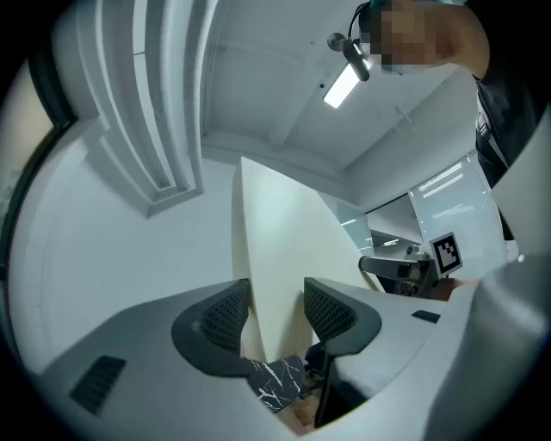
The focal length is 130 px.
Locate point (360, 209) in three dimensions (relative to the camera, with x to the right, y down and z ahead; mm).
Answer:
(1830, -143, 2552)

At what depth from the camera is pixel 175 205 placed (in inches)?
49.59

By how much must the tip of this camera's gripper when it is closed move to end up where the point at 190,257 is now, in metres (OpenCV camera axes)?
(-0.873, 0.368, 1.031)

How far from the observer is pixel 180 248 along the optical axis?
113.2 centimetres

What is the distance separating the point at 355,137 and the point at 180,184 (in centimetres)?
317.1

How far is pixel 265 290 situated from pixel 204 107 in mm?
2448

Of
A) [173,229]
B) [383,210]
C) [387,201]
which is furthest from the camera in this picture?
[383,210]

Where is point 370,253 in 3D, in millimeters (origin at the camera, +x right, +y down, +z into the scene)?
(1850, 736, 2179)

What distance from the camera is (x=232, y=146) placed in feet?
6.725

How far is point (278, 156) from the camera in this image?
2.371 metres

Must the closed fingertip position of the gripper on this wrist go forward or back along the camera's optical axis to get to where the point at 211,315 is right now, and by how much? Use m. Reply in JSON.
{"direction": "back", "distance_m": 0.055}

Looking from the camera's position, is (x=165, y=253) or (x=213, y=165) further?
(x=213, y=165)

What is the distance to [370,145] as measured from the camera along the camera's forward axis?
91.87 inches

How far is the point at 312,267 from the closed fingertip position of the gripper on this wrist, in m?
0.032

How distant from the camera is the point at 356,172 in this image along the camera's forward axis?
9.256 feet

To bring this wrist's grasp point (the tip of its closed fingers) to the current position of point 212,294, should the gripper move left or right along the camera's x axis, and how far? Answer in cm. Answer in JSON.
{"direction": "left", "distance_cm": 4.7}

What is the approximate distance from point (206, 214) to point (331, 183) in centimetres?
253.3

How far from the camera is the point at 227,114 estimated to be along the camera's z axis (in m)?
1.787

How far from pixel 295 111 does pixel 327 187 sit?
1.584 m

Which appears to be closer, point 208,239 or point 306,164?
point 208,239

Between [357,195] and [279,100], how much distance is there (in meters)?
2.541

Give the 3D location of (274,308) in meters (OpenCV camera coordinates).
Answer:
(-0.002, 0.073, 0.090)

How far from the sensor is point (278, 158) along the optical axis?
2.350m

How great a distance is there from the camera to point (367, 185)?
8.338 ft

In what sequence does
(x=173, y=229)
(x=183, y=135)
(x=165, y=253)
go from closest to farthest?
(x=165, y=253) < (x=173, y=229) < (x=183, y=135)

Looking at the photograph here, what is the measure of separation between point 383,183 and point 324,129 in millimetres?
1619

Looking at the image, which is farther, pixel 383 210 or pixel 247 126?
pixel 383 210
